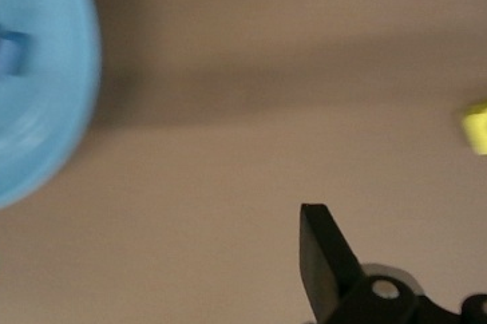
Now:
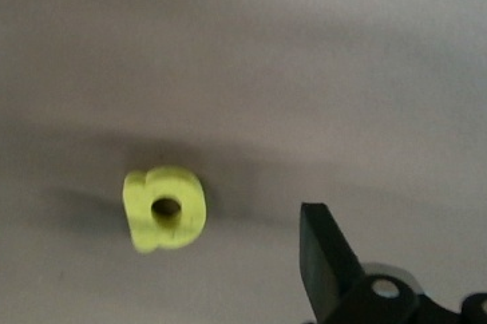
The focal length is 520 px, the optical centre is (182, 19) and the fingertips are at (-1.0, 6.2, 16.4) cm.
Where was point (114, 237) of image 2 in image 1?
[457, 149]
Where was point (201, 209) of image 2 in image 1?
out of view
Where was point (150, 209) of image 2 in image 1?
out of view
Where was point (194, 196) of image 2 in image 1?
out of view
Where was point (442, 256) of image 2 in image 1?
out of view
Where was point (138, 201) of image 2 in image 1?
[479, 123]
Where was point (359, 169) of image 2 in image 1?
out of view
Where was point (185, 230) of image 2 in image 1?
out of view
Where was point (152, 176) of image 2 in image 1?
out of view
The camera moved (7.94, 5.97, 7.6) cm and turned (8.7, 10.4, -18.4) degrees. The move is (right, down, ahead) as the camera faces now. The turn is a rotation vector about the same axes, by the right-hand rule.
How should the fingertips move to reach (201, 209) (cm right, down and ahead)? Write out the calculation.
Match in image 1: out of view, so can't triangulate
Depth ≈ 16.2 cm
Right of the camera = (x − centre x) × depth ÷ focal length = (201 − 182) × 16.2 ÷ 520 = 0.6 cm
Down from the camera = (y − centre y) × depth ÷ focal length = (209 − 19) × 16.2 ÷ 520 = 5.9 cm
From the fingertips = (right, down, depth) − fingertips = (0.6, 5.9, 16.2) − (-1.0, 6.2, 16.4) = (1.6, -0.3, -0.2) cm
Between the fingers? yes
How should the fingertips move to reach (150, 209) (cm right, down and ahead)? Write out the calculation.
Match in image 1: out of view, so can't triangulate
Depth ≈ 16.1 cm
Right of the camera = (x − centre x) × depth ÷ focal length = (150 − 182) × 16.1 ÷ 520 = -1.0 cm
Down from the camera = (y − centre y) × depth ÷ focal length = (209 − 19) × 16.1 ÷ 520 = 5.9 cm
From the fingertips = (right, down, depth) − fingertips = (-1.0, 5.9, 16.1) − (-1.0, 6.2, 16.4) = (0.0, -0.3, -0.3) cm
Between the fingers? yes
